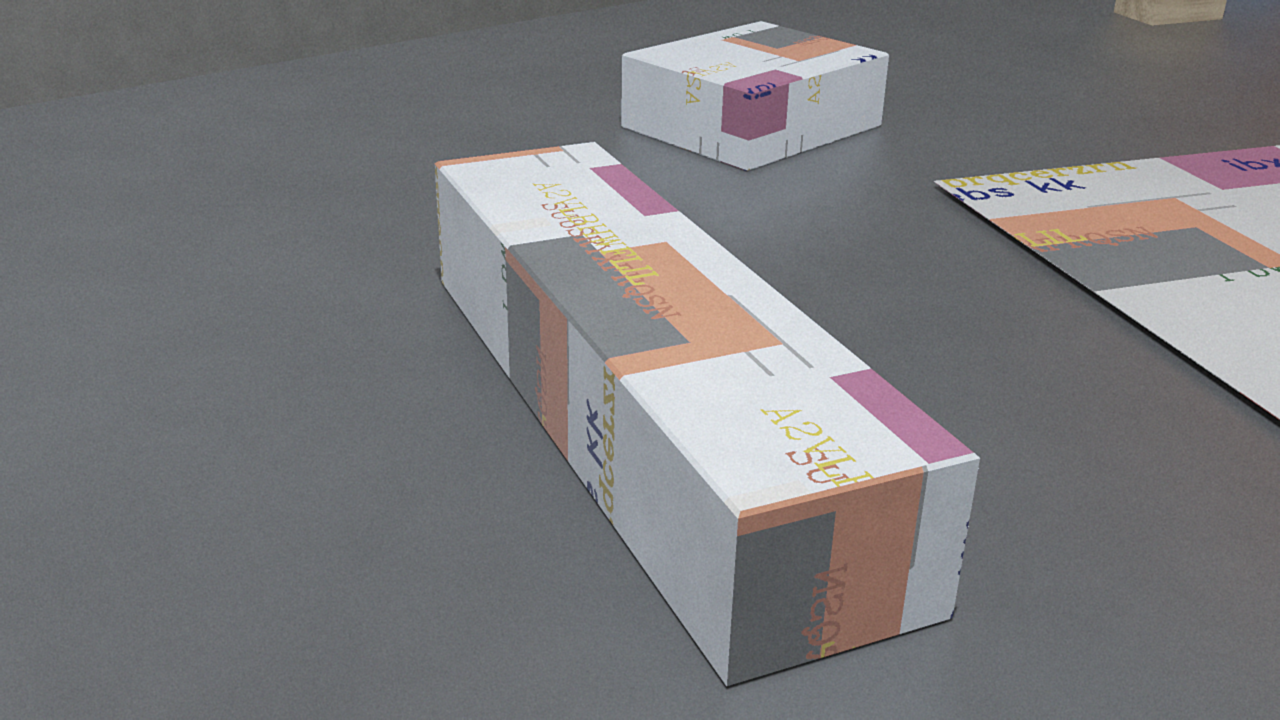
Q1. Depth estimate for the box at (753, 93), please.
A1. 44cm

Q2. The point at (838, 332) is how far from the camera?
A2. 34cm

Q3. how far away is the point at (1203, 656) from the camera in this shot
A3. 23cm

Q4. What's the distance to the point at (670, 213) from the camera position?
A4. 32cm

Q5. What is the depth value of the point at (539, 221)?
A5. 31cm

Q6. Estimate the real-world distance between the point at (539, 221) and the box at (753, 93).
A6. 15cm

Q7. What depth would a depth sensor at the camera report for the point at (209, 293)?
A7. 36cm

